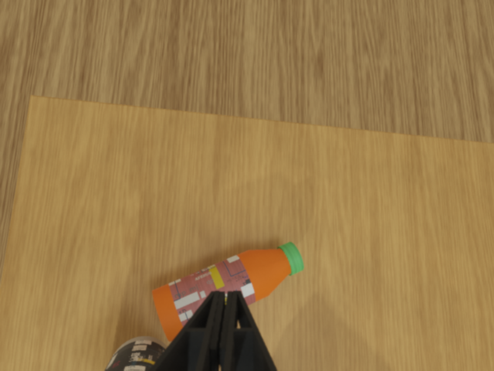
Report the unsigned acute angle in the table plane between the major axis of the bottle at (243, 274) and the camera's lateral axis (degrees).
22

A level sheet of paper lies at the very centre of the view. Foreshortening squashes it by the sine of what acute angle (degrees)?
74

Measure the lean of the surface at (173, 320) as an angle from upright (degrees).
80

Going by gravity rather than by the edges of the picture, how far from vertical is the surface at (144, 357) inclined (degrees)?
0

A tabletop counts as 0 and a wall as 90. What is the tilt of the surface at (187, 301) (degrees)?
15

